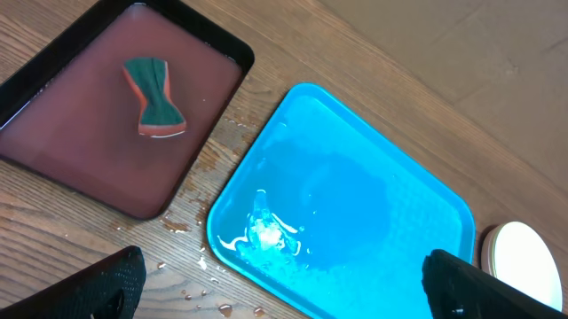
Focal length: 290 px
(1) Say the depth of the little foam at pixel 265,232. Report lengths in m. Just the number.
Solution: 0.36
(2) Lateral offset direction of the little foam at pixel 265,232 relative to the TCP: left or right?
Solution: left
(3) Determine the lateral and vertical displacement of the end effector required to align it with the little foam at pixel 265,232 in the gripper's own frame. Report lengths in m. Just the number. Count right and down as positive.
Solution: [-0.02, 0.17]
